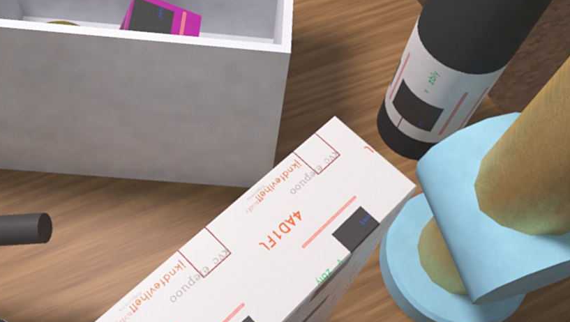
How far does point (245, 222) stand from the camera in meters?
0.248

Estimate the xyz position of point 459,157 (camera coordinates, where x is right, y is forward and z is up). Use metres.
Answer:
(0.129, 0.422, 0.003)

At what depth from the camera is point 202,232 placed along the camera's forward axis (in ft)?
0.801

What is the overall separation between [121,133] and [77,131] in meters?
0.038

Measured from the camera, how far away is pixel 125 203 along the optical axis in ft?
1.856

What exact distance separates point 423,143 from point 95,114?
1.047 ft

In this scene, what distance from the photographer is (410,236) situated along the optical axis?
0.538 metres

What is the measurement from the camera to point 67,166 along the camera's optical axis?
22.11 inches

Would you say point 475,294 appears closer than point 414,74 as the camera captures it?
Yes

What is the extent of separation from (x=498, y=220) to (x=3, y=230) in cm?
34.2

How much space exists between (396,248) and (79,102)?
0.305m

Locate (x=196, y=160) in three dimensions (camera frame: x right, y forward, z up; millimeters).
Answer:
(-83, 539, 0)

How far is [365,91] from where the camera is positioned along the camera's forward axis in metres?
0.655

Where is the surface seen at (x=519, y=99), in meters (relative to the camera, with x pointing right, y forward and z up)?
(0.674, 1.648, 0.178)

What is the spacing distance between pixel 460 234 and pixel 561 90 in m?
0.145

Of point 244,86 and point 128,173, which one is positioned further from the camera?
point 128,173

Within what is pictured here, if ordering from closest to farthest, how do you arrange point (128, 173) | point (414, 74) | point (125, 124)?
point (125, 124)
point (414, 74)
point (128, 173)

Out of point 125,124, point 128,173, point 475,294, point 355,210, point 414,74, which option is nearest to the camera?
point 355,210

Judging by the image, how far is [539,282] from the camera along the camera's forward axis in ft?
1.423

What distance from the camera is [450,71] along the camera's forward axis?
0.485 metres

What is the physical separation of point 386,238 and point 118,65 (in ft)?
0.940

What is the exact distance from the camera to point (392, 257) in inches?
20.74
